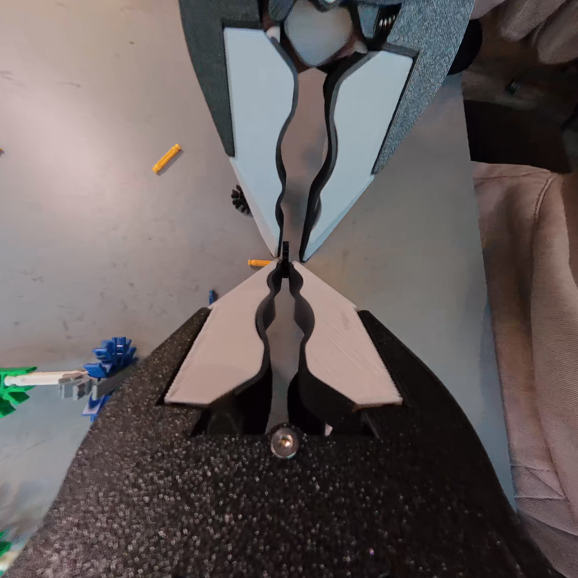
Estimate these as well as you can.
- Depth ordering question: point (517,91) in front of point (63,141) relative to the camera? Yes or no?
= no
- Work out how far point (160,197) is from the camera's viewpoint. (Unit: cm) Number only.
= 16.2
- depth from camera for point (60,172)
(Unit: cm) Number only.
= 15.4
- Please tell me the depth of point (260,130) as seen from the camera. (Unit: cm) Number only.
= 10.1
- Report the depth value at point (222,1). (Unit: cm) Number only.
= 7.7
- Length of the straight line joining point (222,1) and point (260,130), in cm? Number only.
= 3.6
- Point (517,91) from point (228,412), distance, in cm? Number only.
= 208.7
